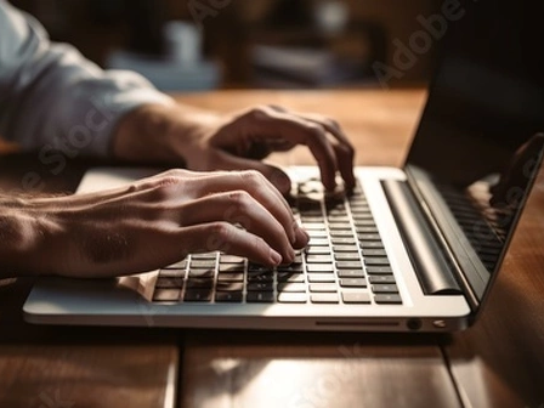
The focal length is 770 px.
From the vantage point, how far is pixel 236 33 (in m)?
3.10

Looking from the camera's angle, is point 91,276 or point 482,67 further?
point 482,67

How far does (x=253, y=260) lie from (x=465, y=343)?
18cm

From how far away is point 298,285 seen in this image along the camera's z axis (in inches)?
24.8

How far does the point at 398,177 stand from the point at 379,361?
0.39 meters

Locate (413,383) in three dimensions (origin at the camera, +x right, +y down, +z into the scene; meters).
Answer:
(0.10, 0.13, 0.56)

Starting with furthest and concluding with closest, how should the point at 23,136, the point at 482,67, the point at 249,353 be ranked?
the point at 23,136 > the point at 482,67 > the point at 249,353

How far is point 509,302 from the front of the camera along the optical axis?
0.69m

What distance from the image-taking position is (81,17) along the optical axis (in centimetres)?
304

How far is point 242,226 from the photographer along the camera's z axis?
0.68 m

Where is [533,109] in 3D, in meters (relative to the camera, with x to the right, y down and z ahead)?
(0.22, -0.08, 0.65)

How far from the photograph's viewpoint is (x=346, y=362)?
1.88 feet

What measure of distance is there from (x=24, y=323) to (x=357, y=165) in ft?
1.70

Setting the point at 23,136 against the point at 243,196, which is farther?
the point at 23,136

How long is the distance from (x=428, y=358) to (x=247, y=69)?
8.56 feet

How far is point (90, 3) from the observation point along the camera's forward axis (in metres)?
3.00

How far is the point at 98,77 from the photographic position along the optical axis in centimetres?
110

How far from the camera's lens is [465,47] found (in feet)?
2.84

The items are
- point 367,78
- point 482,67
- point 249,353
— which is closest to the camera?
point 249,353

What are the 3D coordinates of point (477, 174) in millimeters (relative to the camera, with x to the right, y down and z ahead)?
(202, -29, 761)

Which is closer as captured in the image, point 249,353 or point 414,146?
point 249,353

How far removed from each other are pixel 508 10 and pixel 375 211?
0.79 ft

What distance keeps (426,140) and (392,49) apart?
7.97ft
